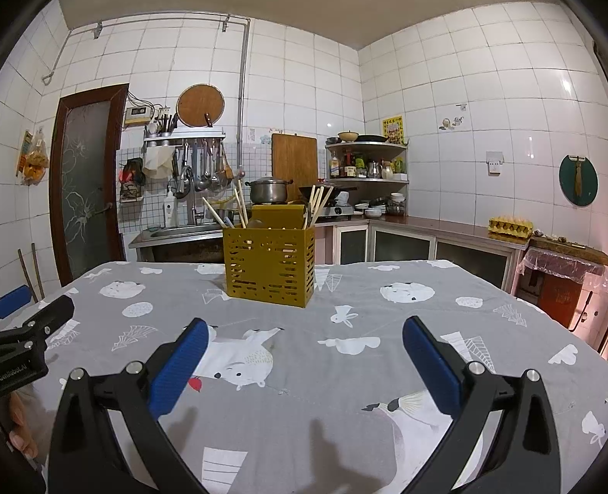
Q: hey which is further back, the surface at (x=496, y=180) or the surface at (x=257, y=225)
A: the surface at (x=496, y=180)
Q: Depth to the surface at (x=494, y=212), please.
A: approximately 1.29 m
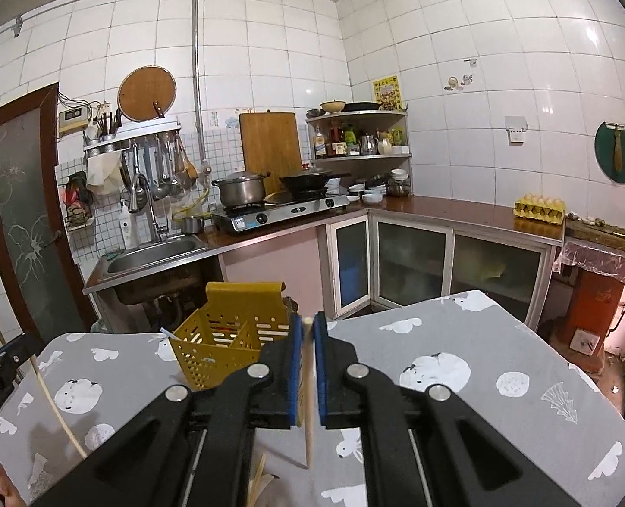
Q: hey which is further back, the surface at (x=120, y=338) or the surface at (x=405, y=206)
A: the surface at (x=405, y=206)
Q: Depth to the surface at (x=259, y=145), please.
A: approximately 1.63 m
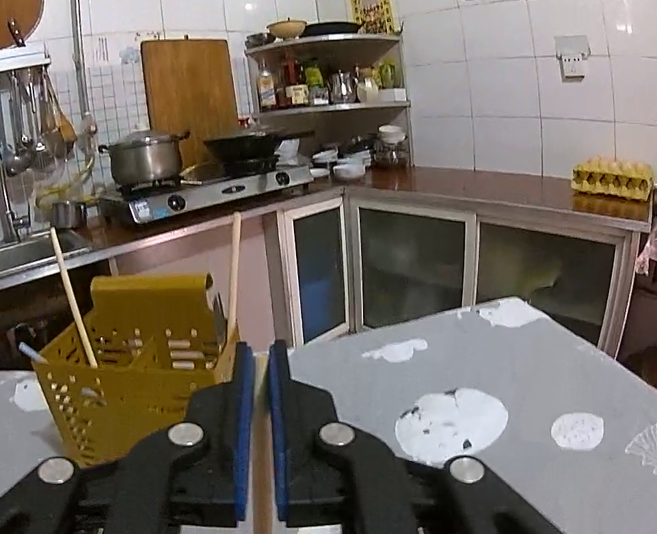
Q: hey which is further back, the surface at (x=428, y=327) or the surface at (x=301, y=339)
A: the surface at (x=301, y=339)
Q: Depth to the surface at (x=370, y=375), please.
A: approximately 0.45 m
